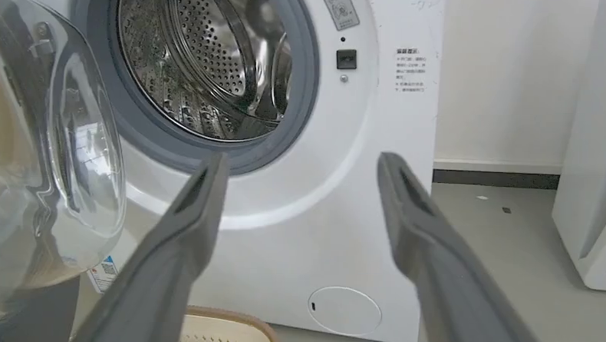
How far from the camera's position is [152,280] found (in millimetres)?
72

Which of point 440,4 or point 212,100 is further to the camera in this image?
point 212,100

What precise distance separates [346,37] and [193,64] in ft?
1.860

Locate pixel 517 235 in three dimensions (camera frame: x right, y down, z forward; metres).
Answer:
(0.463, 0.138, 0.831)

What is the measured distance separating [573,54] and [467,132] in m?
0.268

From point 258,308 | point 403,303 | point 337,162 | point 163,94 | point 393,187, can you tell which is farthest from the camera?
point 163,94

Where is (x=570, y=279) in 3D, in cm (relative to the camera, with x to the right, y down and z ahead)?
(49.7, 20.1, 71.7)

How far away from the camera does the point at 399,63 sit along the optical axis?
1.247ft

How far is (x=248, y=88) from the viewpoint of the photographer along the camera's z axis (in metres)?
0.864

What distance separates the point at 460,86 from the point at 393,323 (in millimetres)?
562

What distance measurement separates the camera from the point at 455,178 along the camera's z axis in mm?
993

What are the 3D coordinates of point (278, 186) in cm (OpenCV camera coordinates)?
(-3.3, 2.0, 52.1)

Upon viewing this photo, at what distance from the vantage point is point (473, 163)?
0.960 meters

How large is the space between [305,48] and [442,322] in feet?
1.251

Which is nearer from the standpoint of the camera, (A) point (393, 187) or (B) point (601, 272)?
(A) point (393, 187)

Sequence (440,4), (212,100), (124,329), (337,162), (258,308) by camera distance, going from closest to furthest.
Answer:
1. (124,329)
2. (440,4)
3. (337,162)
4. (258,308)
5. (212,100)

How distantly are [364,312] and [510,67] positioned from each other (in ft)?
2.031

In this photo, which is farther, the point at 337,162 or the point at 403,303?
the point at 403,303

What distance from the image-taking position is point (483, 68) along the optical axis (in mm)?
840

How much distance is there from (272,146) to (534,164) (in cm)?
73.9

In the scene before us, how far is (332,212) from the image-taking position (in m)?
0.501

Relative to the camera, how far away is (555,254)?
30.54 inches

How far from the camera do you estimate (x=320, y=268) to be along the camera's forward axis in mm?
560
